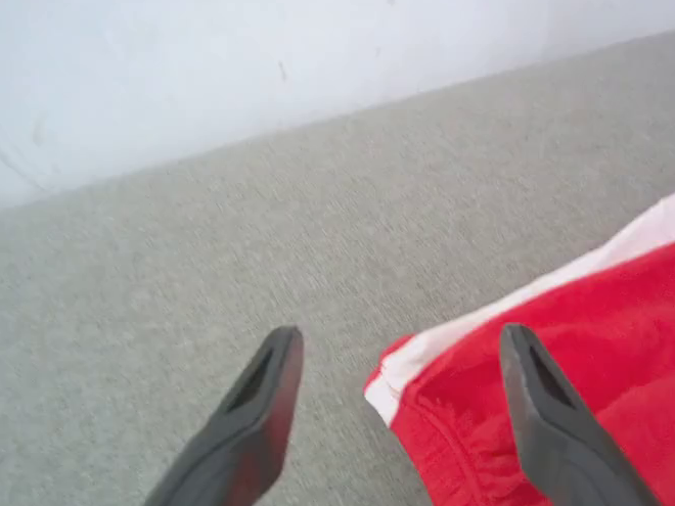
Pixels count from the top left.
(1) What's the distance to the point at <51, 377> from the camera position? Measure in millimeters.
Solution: Approximately 286 mm.
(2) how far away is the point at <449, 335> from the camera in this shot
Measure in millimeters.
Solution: Approximately 244 mm.
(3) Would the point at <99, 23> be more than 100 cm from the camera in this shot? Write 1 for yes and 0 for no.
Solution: 0
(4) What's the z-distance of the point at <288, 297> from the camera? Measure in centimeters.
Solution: Approximately 29.3 cm.
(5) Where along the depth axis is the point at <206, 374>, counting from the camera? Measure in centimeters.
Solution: Approximately 26.4 cm.
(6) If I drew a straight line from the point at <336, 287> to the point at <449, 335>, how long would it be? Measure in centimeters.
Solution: Approximately 7.7 cm.
